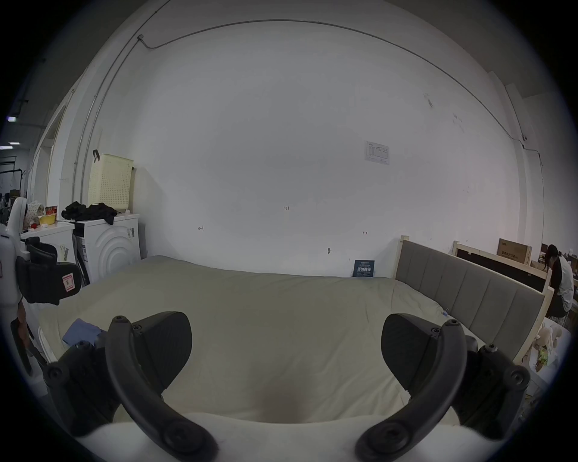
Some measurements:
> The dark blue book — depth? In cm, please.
125.7 centimeters
